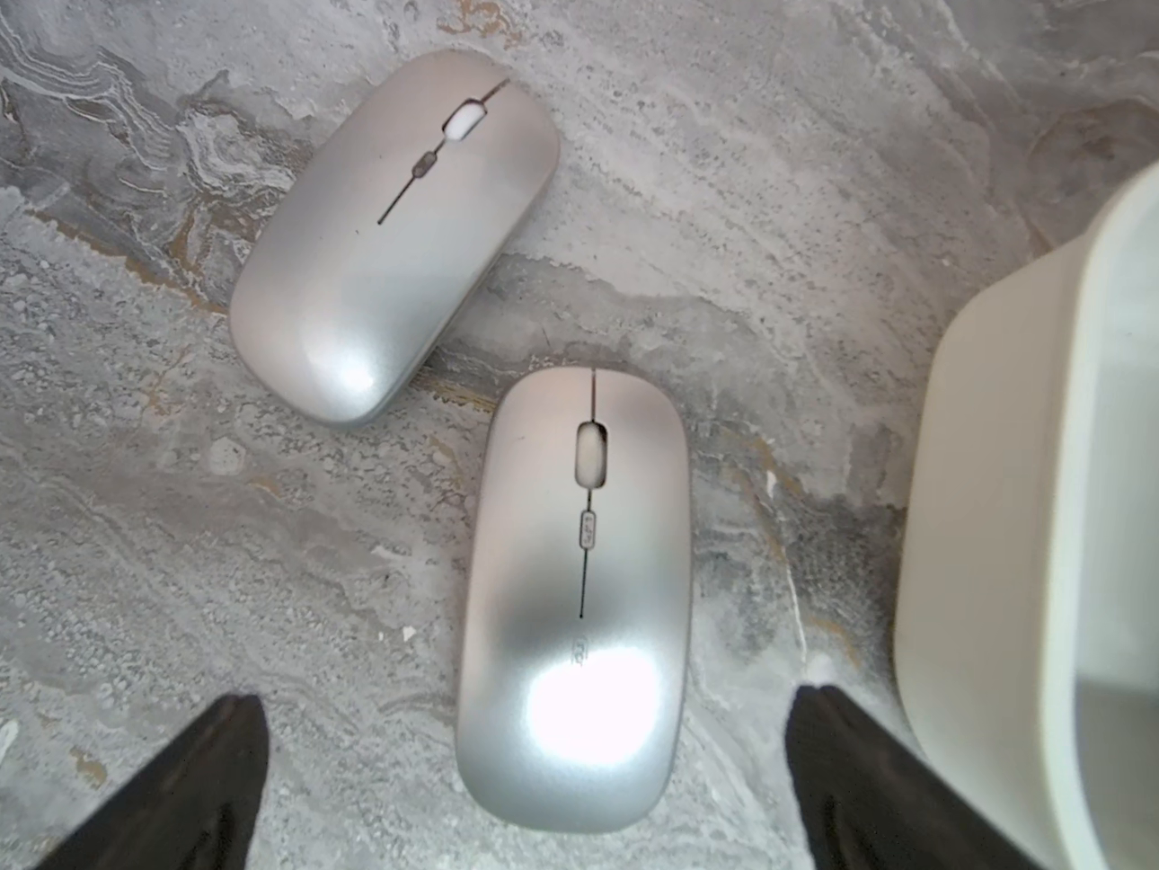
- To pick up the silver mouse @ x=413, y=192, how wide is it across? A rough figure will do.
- About 0.05 m.
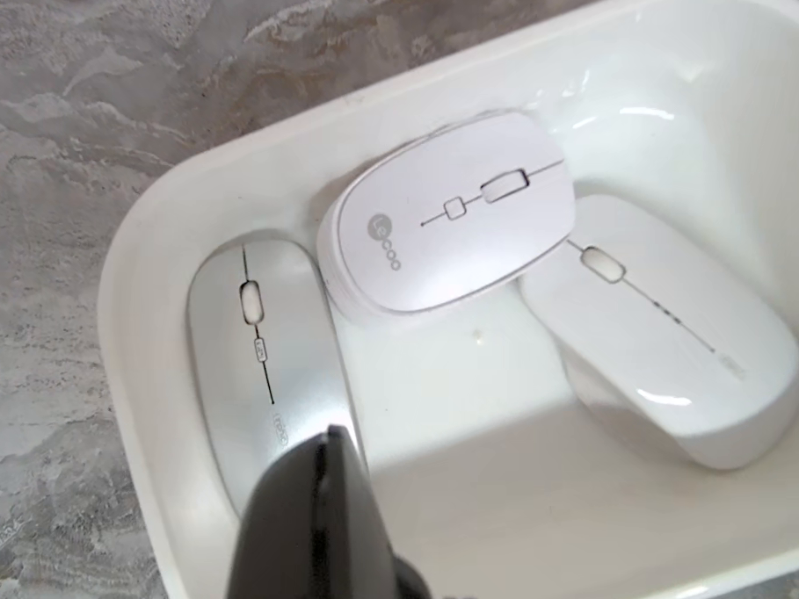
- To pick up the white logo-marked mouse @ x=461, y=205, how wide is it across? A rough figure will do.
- About 0.06 m.
